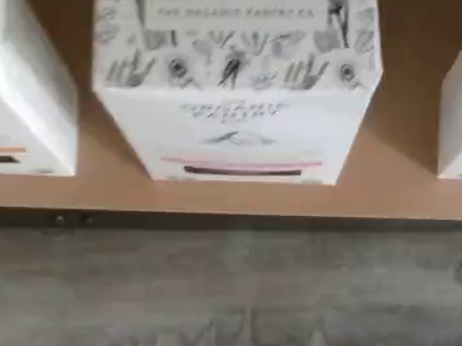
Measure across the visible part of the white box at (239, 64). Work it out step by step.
Actual size: about 12.0 cm
Opposite edges: (94, 62), (380, 66)
Size in the image = sqrt((380 - 94)^2 + (66 - 62)^2) = 286 px
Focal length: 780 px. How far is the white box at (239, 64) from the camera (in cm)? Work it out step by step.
Distance from the camera = focal length * actual size / size in the image = 780 * 12.0 / 286 = 32.7 cm
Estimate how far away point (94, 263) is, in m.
0.571
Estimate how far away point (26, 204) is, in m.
0.510
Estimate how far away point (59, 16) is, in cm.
52.3
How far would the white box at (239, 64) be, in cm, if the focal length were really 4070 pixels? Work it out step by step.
Distance from the camera = focal length * actual size / size in the image = 4070 * 12.0 / 286 = 170.8 cm
